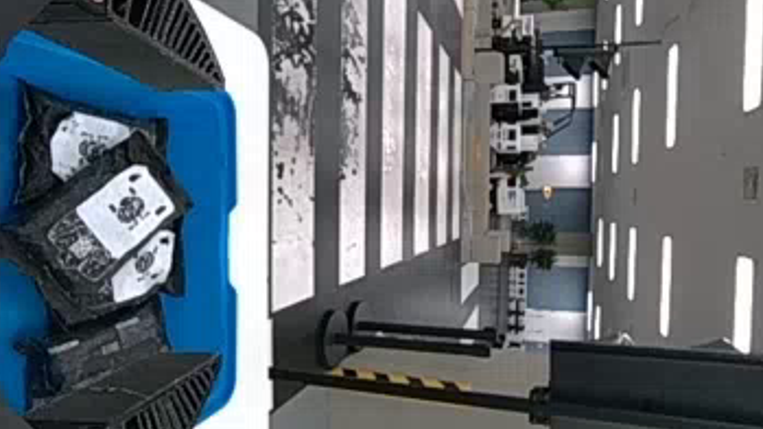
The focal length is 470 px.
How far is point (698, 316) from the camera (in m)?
4.742
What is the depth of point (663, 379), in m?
1.545
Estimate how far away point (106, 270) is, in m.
0.378
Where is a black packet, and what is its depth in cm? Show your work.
Position in the image: (88, 228)
Endpoints: (39, 285), (181, 186)
Apparent span = √((181 − 39)² + (285 − 186)²) = 173 px
Real span ≈ 13.4 cm
Depth = focal length × real span / apparent span = 470 × 13.4 / 173 = 36.4 cm
